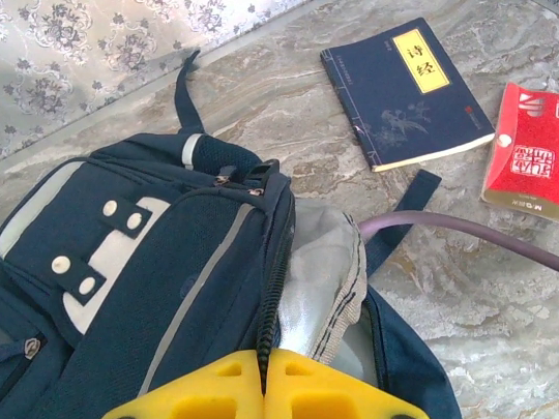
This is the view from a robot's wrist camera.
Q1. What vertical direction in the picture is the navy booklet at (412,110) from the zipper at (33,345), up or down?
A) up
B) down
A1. A) up

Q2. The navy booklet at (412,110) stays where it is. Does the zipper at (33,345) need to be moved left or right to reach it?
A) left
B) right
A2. B) right

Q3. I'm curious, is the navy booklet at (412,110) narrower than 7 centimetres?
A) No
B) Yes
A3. A) No

